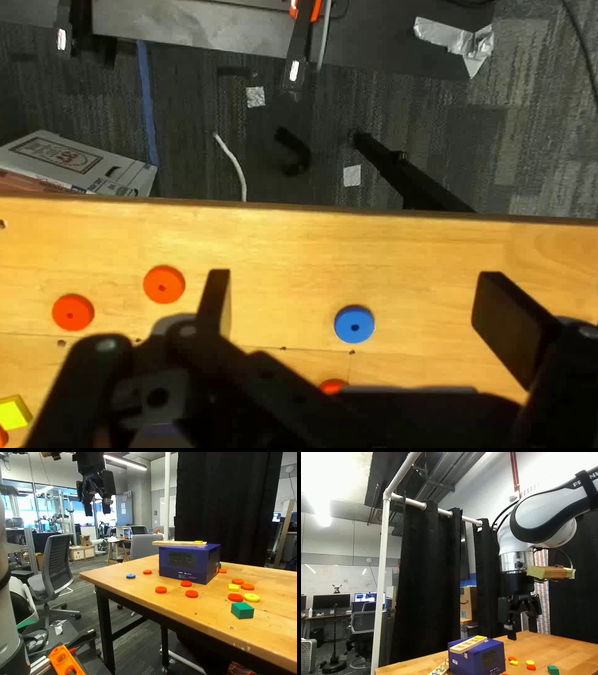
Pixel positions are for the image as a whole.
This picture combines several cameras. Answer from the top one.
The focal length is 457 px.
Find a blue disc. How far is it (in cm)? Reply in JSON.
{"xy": [354, 324], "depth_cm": 43.0}
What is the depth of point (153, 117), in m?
1.231
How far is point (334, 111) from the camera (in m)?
1.220
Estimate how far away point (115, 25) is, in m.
0.478
